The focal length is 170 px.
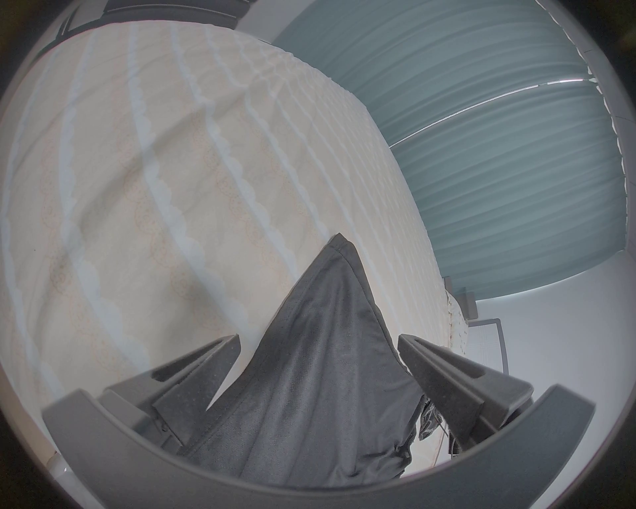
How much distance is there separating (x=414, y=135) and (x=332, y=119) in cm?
109.5

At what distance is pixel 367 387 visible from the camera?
206mm

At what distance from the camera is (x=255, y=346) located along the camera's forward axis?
130 mm

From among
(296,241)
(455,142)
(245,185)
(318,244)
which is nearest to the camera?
(245,185)

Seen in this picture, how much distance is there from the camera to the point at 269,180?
18.4 centimetres

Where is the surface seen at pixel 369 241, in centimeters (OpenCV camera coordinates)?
(10.1, -2.6, 32.7)

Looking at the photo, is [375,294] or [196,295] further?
[375,294]

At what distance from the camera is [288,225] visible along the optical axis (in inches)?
7.46

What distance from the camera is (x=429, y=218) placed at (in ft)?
4.237

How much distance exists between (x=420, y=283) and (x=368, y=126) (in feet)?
2.434

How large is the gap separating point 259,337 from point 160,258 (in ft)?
0.329

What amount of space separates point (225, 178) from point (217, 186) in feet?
0.042

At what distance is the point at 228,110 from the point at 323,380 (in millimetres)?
336

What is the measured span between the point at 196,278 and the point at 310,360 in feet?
0.440

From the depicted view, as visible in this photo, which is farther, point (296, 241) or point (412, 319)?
point (412, 319)

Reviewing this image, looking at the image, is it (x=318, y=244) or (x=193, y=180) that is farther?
(x=318, y=244)

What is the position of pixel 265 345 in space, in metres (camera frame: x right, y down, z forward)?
(-0.044, 0.078, 0.134)

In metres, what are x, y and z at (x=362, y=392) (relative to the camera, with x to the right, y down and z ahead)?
(0.063, 0.193, 0.195)

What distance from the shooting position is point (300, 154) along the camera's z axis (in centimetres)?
23.7

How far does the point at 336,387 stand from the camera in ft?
0.554

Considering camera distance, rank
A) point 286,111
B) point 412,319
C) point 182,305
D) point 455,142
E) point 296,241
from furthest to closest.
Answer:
point 455,142 → point 412,319 → point 286,111 → point 296,241 → point 182,305

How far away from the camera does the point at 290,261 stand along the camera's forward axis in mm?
181

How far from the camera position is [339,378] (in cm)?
17.5
